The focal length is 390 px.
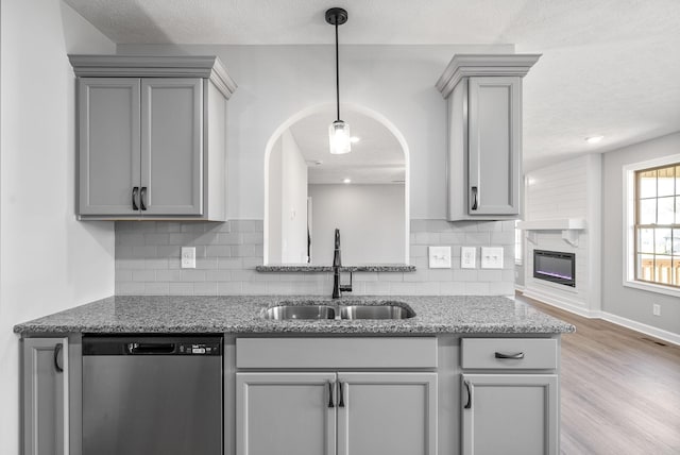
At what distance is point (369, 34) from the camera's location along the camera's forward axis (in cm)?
223

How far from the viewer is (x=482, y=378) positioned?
1.64 meters

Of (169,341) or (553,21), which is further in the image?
(553,21)

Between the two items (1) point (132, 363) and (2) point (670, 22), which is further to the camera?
(2) point (670, 22)

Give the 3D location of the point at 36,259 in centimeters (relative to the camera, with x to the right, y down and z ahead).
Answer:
(-135, 14, 173)

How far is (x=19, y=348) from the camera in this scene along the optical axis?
64.7 inches

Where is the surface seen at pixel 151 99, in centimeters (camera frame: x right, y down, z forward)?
(-95, -65, 195)

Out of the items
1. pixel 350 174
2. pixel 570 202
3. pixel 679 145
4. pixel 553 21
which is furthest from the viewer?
pixel 350 174

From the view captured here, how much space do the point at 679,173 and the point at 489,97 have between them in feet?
13.5

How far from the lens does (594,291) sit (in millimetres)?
5840

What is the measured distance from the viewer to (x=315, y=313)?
7.16 ft

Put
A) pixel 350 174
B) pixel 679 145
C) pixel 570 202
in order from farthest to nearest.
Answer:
pixel 350 174 > pixel 570 202 > pixel 679 145

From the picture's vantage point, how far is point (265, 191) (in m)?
2.36

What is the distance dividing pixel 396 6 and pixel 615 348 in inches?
173

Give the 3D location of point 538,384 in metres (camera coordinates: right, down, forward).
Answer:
(0.83, 0.66, 1.63)

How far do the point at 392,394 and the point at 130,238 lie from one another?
5.72ft

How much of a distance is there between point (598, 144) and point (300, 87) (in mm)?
4561

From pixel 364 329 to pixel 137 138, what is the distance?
1.46m

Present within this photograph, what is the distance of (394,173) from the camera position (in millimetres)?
7727

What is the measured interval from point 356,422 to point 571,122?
154 inches

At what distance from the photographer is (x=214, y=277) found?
2.32 meters

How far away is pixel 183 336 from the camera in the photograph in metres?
1.64
